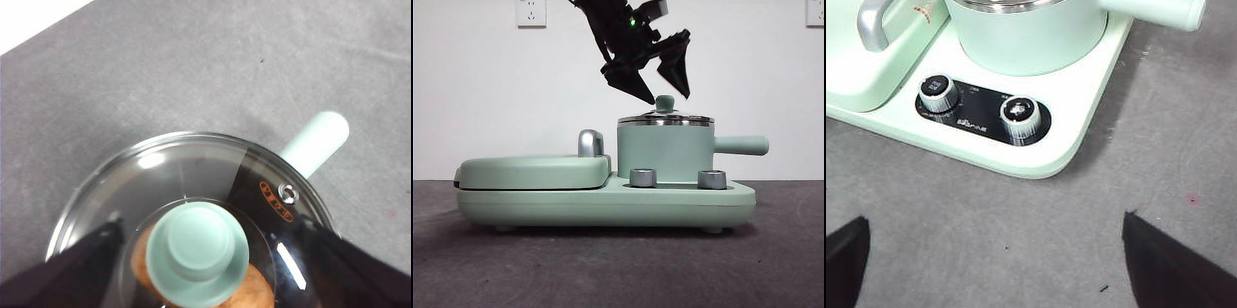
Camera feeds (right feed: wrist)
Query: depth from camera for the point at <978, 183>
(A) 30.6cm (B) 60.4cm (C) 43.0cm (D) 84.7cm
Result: C
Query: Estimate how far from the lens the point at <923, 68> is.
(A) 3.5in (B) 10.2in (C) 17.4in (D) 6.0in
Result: C
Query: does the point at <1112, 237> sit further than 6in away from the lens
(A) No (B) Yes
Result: B
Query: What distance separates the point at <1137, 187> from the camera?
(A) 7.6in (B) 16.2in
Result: B
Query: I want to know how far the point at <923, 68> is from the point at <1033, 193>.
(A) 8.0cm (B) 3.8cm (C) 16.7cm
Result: C
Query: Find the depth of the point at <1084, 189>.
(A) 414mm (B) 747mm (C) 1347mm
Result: A
